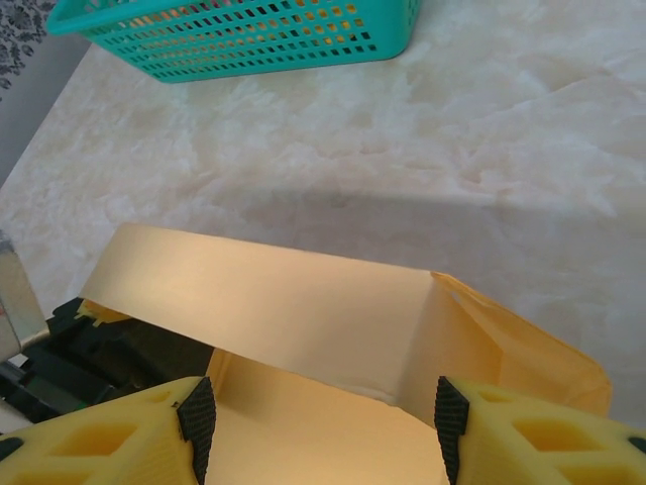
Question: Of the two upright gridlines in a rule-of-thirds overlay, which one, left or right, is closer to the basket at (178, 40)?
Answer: left

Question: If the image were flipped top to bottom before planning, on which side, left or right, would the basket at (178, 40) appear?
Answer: left

